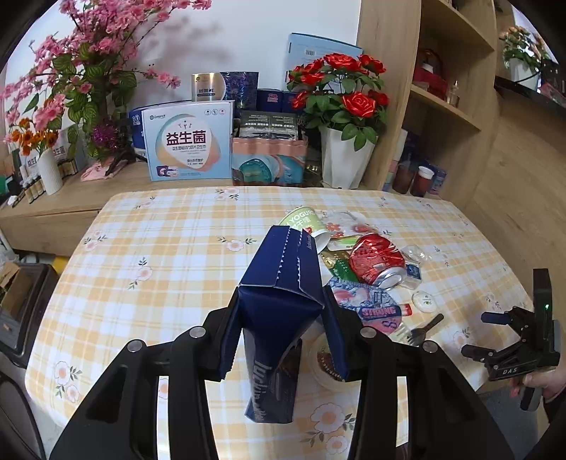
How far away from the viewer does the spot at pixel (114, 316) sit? 23.4 centimeters
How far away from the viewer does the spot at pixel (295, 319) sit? 9.2 centimeters
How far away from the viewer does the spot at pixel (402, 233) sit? 47.1 centimeters
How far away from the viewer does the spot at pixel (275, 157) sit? 53.8 centimeters
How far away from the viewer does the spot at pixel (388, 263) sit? 30.9 centimeters
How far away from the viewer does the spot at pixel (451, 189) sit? 70.4 centimeters
